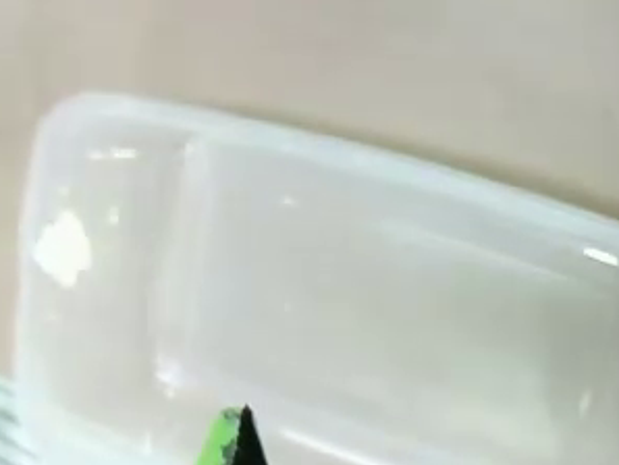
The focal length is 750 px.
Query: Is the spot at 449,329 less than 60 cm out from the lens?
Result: yep
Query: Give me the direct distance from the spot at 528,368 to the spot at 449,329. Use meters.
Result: 0.047 m
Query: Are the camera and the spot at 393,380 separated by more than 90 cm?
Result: nope
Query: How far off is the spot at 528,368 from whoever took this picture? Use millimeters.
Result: 376 mm
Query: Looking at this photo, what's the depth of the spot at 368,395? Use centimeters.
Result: 41.5 cm
